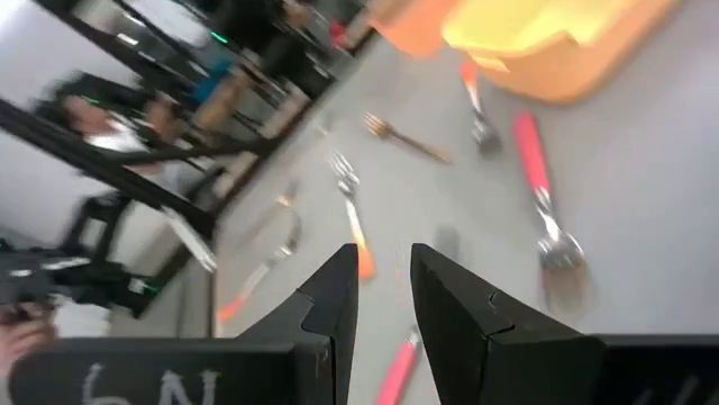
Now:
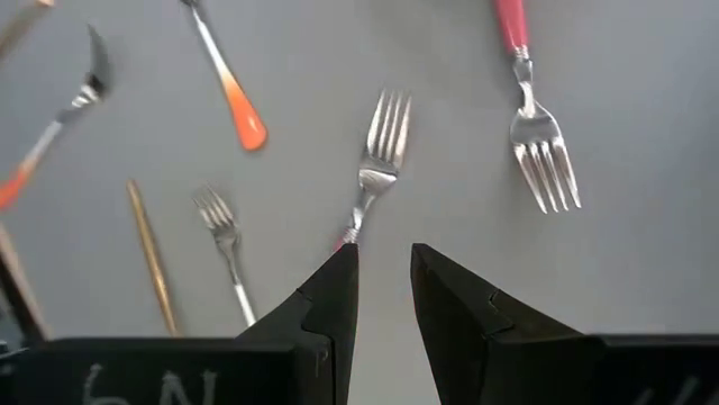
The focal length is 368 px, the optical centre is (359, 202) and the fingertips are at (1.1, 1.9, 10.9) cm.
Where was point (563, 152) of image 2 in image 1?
[583, 260]
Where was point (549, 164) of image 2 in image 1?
[572, 272]
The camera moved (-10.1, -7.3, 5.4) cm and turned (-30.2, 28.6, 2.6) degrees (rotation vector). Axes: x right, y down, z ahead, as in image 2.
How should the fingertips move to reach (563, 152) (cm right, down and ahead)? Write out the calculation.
Same point in image 1: (583, 260)
Lens distortion: small
Without the rotation = (583, 260) rotated by (30.2, -28.6, -2.6) degrees = (377, 56)
Parallax in x = 377 - 563 = -186 px
Pixels from centre = 377 - 359 = 18 px
Depth = (focal length × move right - pixels from centre × move ahead) / parallax = (368 × (-10.1) - 18 × 5.4) / (-186) = (-3716.8 - 97.2) / (-186) = -3814 / (-186) = 20.5 cm
Right of the camera = (x - centre x) × depth / focal length = (563 - 359) × 20.5 / 368 = 11.4 cm
Down from the camera = (y - centre y) × depth / focal length = (152 - 202) × 20.5 / 368 = -2.8 cm
Offset = (right, down, depth) - fingertips = (11.4, -2.8, 20.5) - (1.1, 1.9, 10.9) = (10.3, -4.7, 9.6) cm
Is that point where the fingertips would close? no
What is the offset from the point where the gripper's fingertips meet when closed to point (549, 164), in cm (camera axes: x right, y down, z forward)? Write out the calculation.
Same point in image 1: (572, 272)
Lens distortion: small
Without the rotation = (572, 272) rotated by (30.2, -28.6, -2.6) degrees = (368, 67)
Parallax in x = 368 - 549 = -181 px
Pixels from centre = 368 - 359 = 9 px
Depth = (focal length × move right - pixels from centre × move ahead) / parallax = (368 × (-10.1) - 9 × 5.4) / (-181) = (-3716.8 - 48.6) / (-181) = -3765.4 / (-181) = 20.8 cm
Right of the camera ≈ 10.9 cm
Down from the camera ≈ -2.2 cm
Offset = (right, down, depth) - fingertips = (10.9, -2.2, 20.8) - (1.1, 1.9, 10.9) = (9.8, -4.1, 9.9) cm
Is that point where the fingertips would close? no
